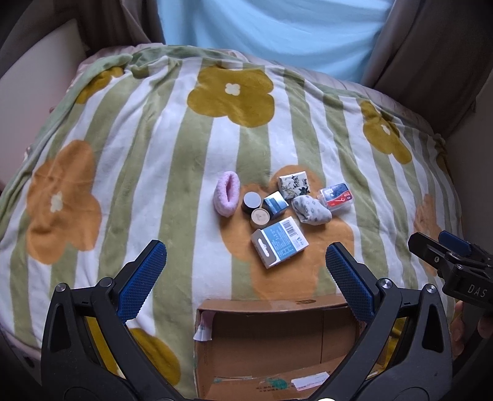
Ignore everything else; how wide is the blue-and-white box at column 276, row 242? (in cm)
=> I'd say 9.5 cm.
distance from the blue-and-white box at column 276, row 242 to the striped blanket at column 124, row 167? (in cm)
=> ~37.4 cm
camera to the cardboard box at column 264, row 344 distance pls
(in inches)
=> It's 10.6 in away.
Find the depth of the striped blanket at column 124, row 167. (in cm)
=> About 37.3 cm from the camera.
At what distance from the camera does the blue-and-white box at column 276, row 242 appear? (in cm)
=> Close to 34.3 cm.
